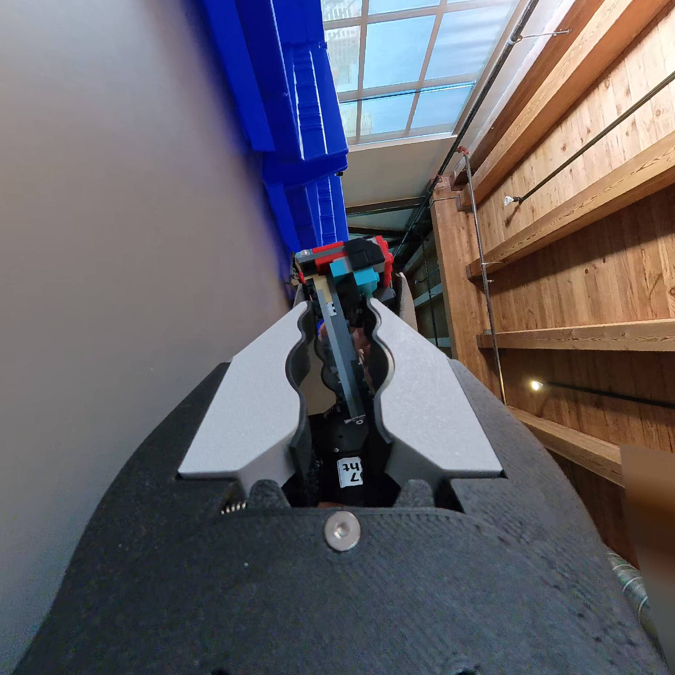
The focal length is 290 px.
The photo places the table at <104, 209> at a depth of 3.8 in.
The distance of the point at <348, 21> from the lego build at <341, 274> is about 144.0 in.
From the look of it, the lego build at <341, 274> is 5.4 in from the camera.
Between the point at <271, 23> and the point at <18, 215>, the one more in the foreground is the point at <18, 215>.
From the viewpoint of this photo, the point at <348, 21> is 99.8 in away.
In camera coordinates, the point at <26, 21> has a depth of 3.1 in.
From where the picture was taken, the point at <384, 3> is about 95.8 in away.
